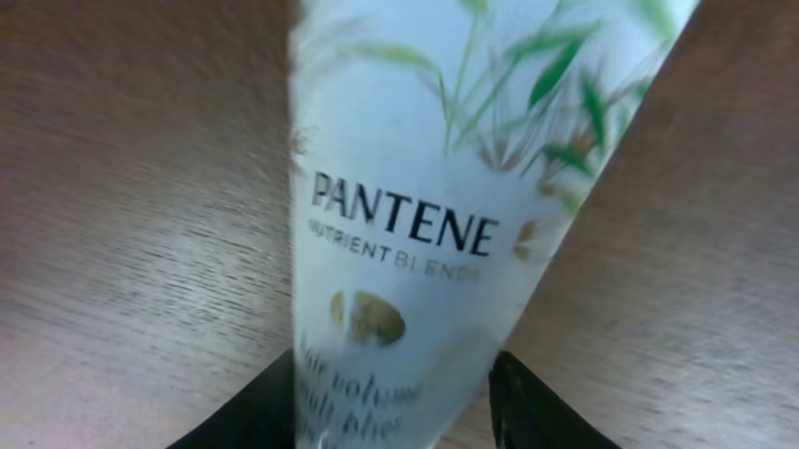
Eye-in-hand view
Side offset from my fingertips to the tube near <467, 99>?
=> 1.1 centimeters to the right, roughly.
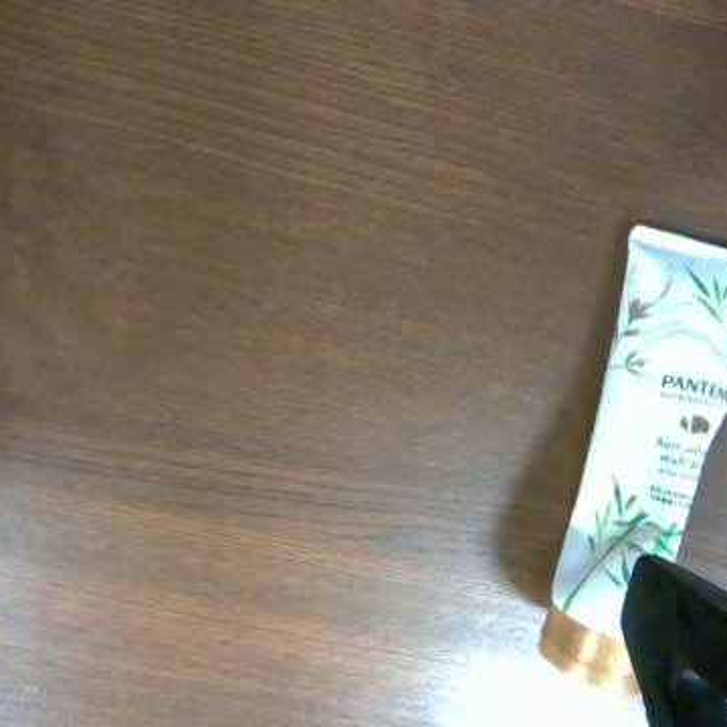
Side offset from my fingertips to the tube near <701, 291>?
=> 18.0 centimeters to the right, roughly.
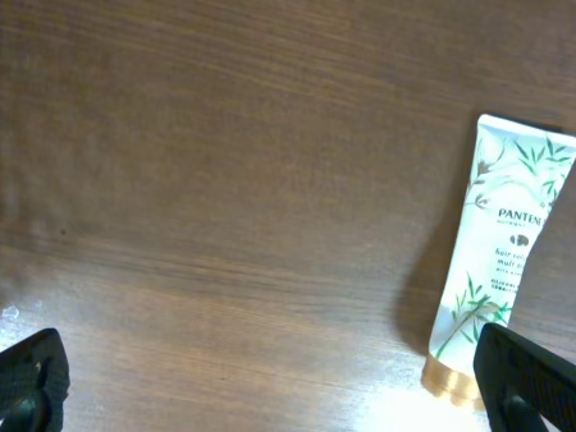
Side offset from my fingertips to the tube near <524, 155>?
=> 18.0 centimeters to the right, roughly.
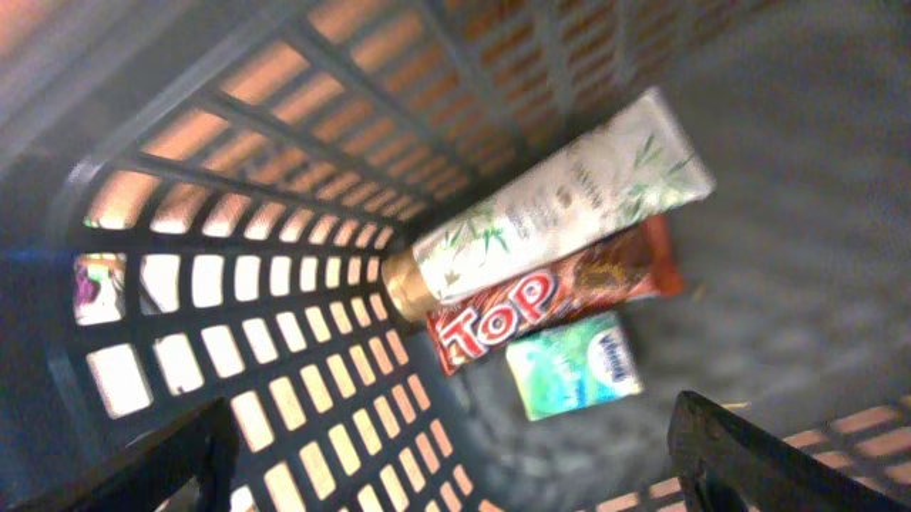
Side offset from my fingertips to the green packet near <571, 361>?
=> 7.2 centimeters to the right, roughly.
